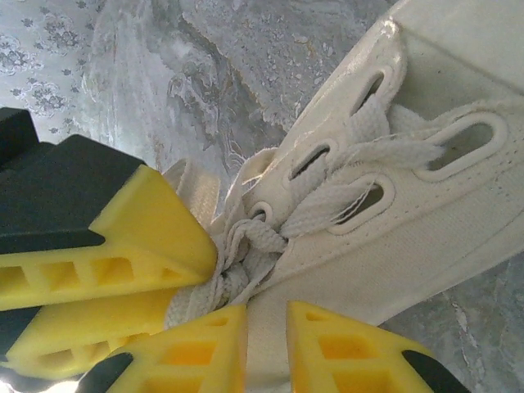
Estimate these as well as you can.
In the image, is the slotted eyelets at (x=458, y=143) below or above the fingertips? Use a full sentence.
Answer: The slotted eyelets at (x=458, y=143) appears above the fingertips in the image.
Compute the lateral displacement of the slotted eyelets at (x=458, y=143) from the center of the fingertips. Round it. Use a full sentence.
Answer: Lining my fingers up with the slotted eyelets at (x=458, y=143) takes a sideways move of 2 in right.
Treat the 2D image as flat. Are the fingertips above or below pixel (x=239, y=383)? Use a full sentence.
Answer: In the 2D image, the fingertips are above pixel (x=239, y=383).
